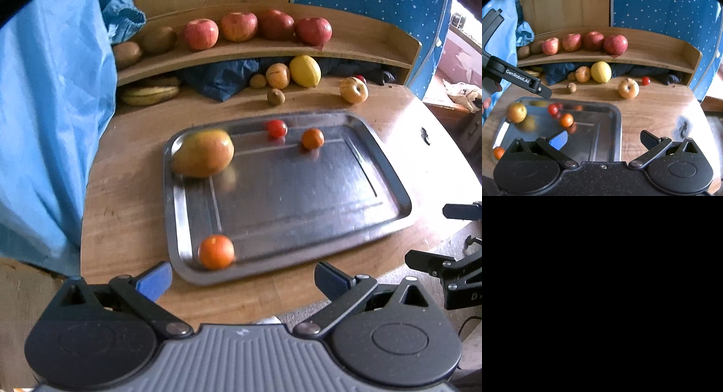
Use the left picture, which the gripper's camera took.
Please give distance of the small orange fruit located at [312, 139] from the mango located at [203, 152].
Approximately 5.5 inches
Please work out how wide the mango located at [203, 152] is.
Approximately 2.5 inches
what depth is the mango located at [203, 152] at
Approximately 8.8 inches
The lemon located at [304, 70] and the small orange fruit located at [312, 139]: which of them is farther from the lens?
The lemon
